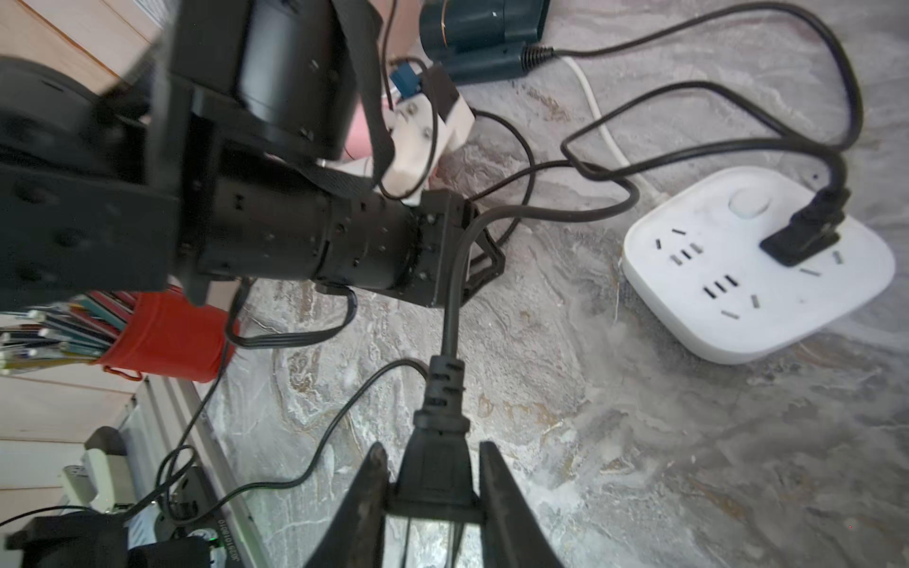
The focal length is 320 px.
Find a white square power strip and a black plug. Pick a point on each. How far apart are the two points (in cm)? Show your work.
White square power strip: at (736, 304), depth ≈ 17.6 cm
Black plug: at (809, 233), depth ≈ 16.0 cm
Difference in the image plane ≈ 4.1 cm
Depth difference = 17.6 − 16.0 = 1.6 cm
Total distance = √(difference in the image plane² + depth difference²) = √(4.1² + 1.6²) = 4.4 cm
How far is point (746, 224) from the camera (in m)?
0.189
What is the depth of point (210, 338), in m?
0.390
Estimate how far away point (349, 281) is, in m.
0.172
